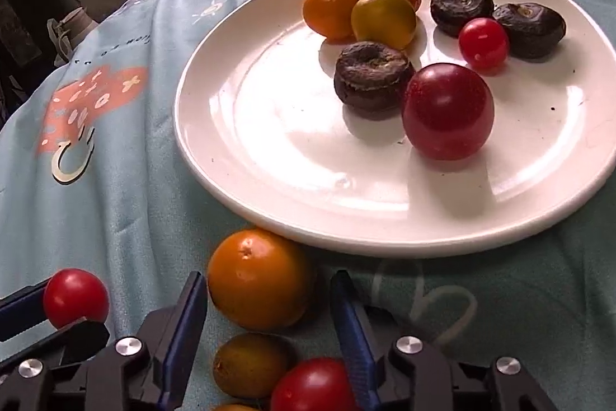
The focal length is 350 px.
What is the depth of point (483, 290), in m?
0.103
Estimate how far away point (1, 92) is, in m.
1.381
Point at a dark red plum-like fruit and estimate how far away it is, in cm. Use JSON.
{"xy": [448, 111], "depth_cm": 11.2}
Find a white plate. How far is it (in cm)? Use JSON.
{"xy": [291, 141], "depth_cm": 17.3}
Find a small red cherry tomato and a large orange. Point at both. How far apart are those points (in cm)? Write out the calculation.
Small red cherry tomato: pixel (483, 42), depth ~ 13.9 cm
Large orange: pixel (259, 279), depth ~ 10.6 cm
Difference across the image ~ 15.3 cm
Depth difference = 13.9 - 10.6 = 3.3 cm
Total distance = sqrt(difference across the image**2 + depth difference**2) = sqrt(15.3**2 + 3.3**2) = 15.7 cm
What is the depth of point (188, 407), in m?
0.118
